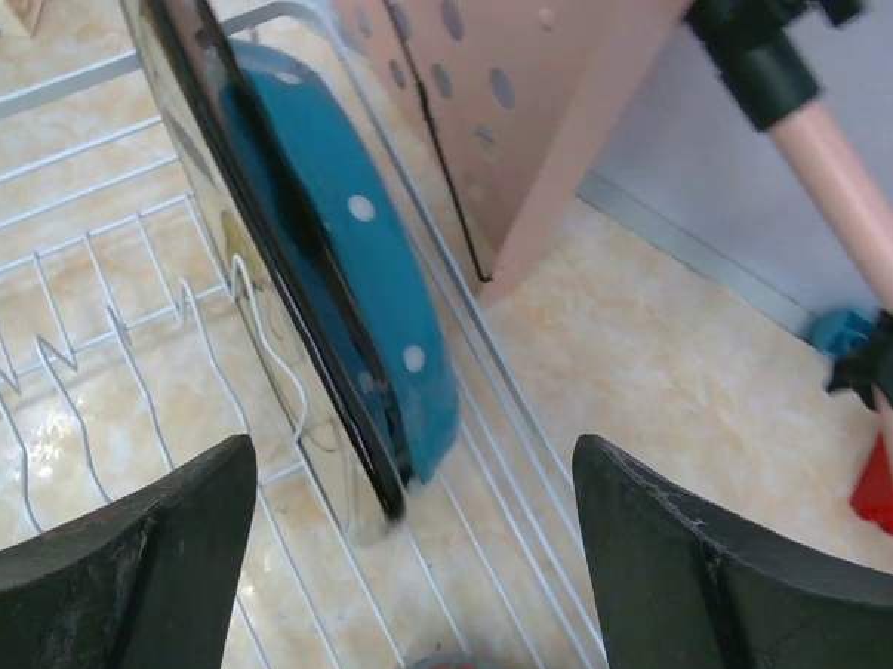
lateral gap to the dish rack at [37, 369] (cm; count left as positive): 22.0
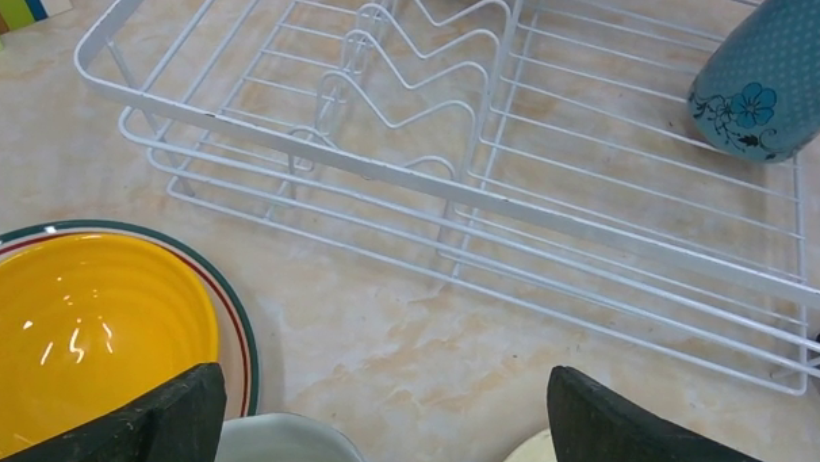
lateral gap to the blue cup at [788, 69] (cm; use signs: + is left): -22.7
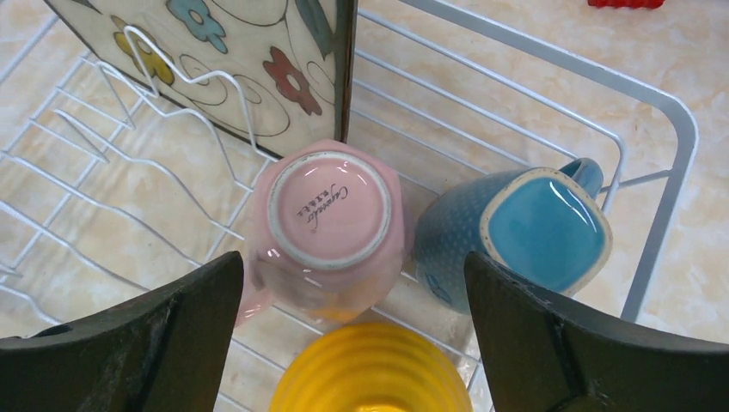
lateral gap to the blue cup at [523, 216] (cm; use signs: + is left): -6.8
